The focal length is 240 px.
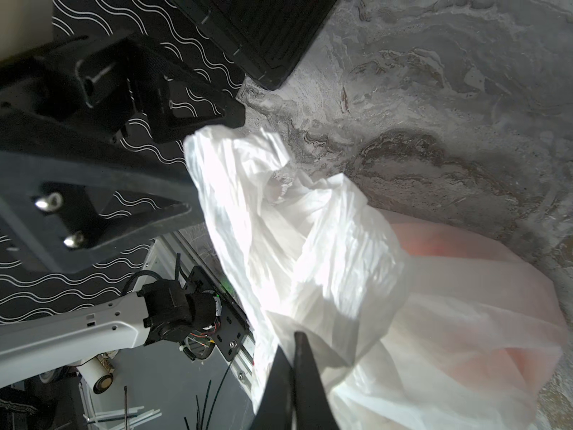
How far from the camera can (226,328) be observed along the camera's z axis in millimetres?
468

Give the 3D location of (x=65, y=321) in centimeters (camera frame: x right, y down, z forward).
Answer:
(-28.9, 13.1, 33.0)

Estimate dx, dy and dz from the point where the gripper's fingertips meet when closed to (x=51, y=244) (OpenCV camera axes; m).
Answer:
(-0.102, -0.038, 0.008)

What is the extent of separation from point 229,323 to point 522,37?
602 millimetres

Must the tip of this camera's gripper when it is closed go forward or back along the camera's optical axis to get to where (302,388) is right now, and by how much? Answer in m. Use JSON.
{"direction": "back", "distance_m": 0.030}

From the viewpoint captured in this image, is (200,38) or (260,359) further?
(200,38)

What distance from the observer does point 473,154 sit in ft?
0.985

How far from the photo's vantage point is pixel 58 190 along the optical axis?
0.328 ft

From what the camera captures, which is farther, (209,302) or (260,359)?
(209,302)

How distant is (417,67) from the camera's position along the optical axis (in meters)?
0.358

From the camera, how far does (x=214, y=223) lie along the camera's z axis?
0.118 meters

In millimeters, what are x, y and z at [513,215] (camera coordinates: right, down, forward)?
(265, 1, 268)

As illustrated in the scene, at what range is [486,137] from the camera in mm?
295

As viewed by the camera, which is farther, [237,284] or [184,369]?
[184,369]

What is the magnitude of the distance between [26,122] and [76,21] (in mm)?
495

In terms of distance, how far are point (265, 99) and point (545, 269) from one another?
0.522m

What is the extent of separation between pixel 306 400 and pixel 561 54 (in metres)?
0.440

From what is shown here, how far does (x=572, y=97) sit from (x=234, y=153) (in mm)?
388

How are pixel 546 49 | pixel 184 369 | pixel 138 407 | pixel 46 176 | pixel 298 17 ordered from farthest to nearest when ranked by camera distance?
pixel 138 407 → pixel 184 369 → pixel 298 17 → pixel 546 49 → pixel 46 176

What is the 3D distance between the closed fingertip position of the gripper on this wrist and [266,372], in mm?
19

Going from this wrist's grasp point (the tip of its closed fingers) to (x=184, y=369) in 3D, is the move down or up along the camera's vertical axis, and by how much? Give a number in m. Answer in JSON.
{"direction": "down", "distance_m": 0.254}

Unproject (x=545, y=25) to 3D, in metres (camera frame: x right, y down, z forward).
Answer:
(0.321, -0.218, 0.280)

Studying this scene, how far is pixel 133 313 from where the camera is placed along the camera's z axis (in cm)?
37.5

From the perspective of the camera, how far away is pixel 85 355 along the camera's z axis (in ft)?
1.105

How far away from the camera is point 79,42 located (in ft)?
0.459

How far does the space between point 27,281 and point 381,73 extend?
0.796 meters

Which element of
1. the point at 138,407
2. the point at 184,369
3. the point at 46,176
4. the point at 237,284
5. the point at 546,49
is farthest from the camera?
the point at 138,407
